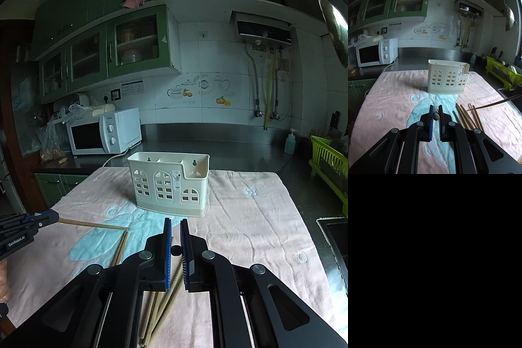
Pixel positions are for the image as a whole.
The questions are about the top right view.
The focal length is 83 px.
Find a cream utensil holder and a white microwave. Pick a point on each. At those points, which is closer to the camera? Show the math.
Cream utensil holder: pixel (448, 77), depth: about 34.9 cm
White microwave: pixel (376, 53), depth: about 58.1 cm
Comparison: 34.9 < 58.1
Closer to the camera: cream utensil holder
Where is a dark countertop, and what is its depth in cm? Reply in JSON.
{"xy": [422, 59], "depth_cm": 91.1}
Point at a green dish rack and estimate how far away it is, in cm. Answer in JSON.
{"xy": [502, 72], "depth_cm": 59.2}
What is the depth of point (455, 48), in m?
1.099
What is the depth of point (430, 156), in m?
0.160
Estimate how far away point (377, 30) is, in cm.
68.0
